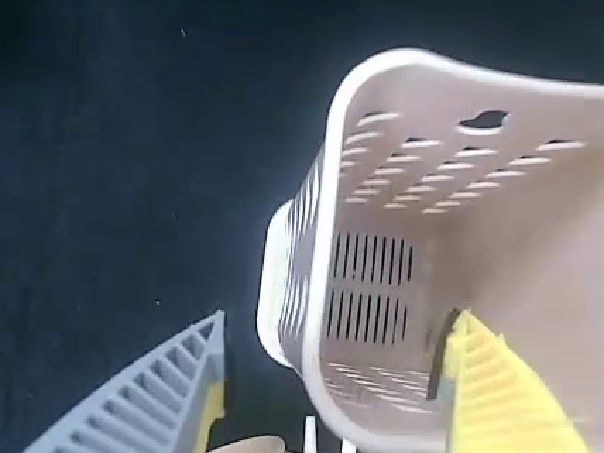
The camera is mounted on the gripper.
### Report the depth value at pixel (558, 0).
Around 305 mm.

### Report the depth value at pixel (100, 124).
Around 274 mm.

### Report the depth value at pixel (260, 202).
Around 275 mm.

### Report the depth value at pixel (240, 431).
Around 262 mm.

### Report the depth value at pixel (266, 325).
Around 264 mm.

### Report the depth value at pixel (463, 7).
Around 299 mm.

